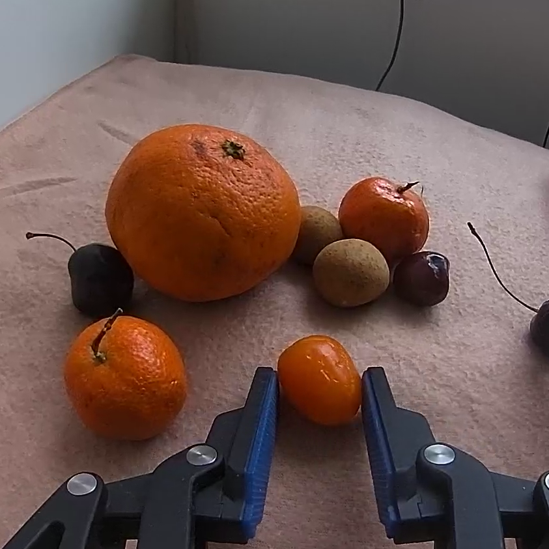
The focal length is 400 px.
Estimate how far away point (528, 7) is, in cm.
34.4
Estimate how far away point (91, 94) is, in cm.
25.3
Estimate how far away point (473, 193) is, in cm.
23.7
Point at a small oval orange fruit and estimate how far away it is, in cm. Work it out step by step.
Pixel: (319, 377)
Edges: (294, 342), (348, 422)
Apparent size = √((348 − 294)² + (422 − 342)²) = 97 px
True size ≈ 2.9 cm
Depth = focal length × true size ÷ apparent size = 400 × 2.9 ÷ 97 = 12.0 cm
